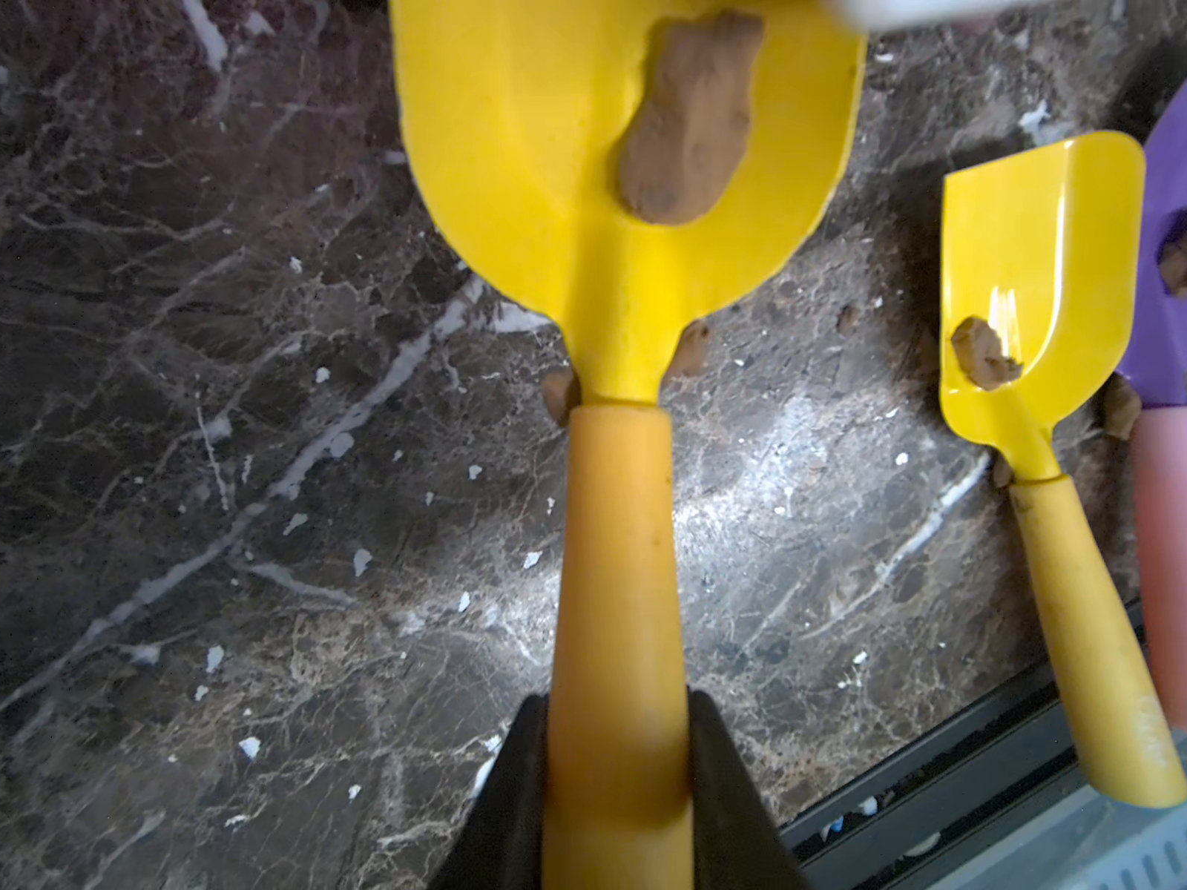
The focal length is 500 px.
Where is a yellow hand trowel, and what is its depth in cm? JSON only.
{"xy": [1041, 211], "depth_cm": 16.2}
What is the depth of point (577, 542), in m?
0.08
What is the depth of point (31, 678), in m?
0.15
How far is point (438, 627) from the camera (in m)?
0.17
